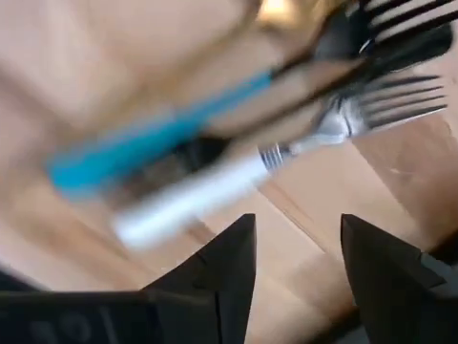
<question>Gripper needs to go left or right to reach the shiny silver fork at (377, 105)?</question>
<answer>right</answer>
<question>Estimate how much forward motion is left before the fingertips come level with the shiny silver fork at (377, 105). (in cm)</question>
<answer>6.5</answer>
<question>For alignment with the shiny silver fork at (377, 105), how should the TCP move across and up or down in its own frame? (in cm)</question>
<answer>4.3 to the right / 3.1 up</answer>
